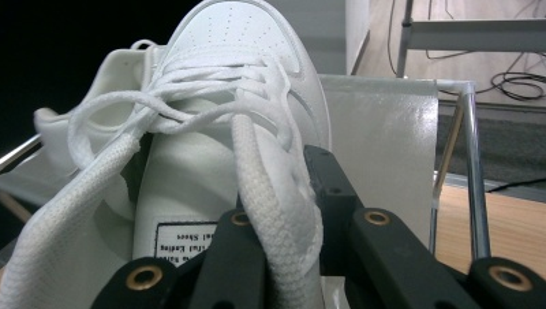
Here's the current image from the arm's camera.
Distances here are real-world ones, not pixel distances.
Prompt: How far apart, point to point, are the spot at pixel (291, 260) and the spot at pixel (343, 47)?
Response: 1719 mm.

Prompt: i need the depth for the spot at pixel (415, 201)
Response: 241 mm.

Prompt: Which one is closer to the lens, the spot at pixel (100, 44) or the spot at pixel (179, 138), in this image?
Response: The spot at pixel (179, 138).

Prompt: Can you tell me which is farther away, the spot at pixel (343, 47) or the spot at pixel (388, 227)?
Response: The spot at pixel (343, 47).

